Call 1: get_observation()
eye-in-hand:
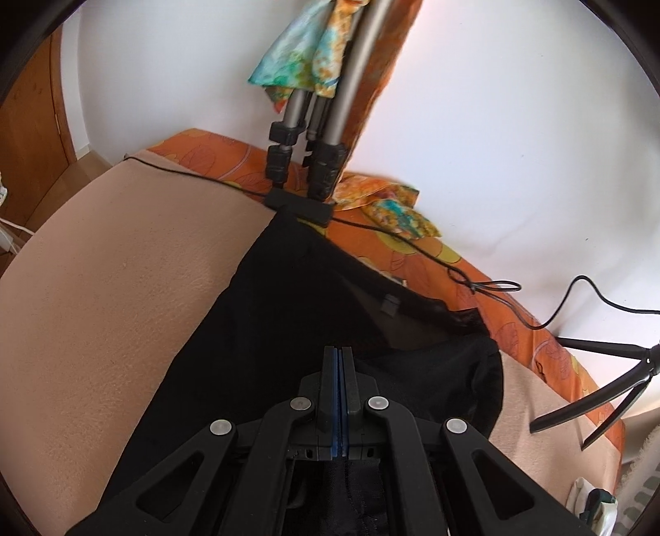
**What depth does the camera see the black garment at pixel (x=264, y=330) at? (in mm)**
159

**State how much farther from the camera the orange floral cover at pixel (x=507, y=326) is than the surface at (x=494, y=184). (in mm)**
38

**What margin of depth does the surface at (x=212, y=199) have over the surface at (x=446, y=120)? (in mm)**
53

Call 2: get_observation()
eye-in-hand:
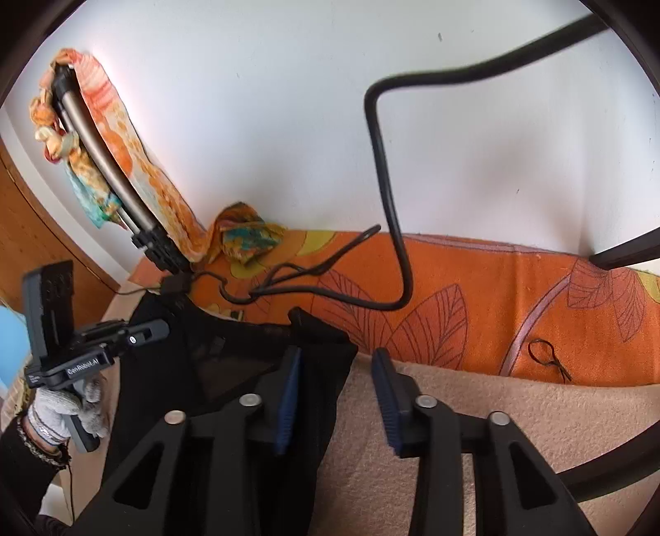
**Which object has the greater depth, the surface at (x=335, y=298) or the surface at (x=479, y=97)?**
surface at (x=335, y=298)

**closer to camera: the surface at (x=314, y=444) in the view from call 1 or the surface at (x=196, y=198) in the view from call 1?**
surface at (x=314, y=444) in the view from call 1

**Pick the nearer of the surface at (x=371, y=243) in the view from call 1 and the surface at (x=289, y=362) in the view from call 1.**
surface at (x=289, y=362) in the view from call 1

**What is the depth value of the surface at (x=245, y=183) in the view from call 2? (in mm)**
189

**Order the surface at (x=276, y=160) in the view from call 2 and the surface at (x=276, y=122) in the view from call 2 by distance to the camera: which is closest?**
surface at (x=276, y=122) in the view from call 2

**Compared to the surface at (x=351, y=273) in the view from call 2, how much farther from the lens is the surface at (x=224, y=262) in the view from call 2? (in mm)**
67

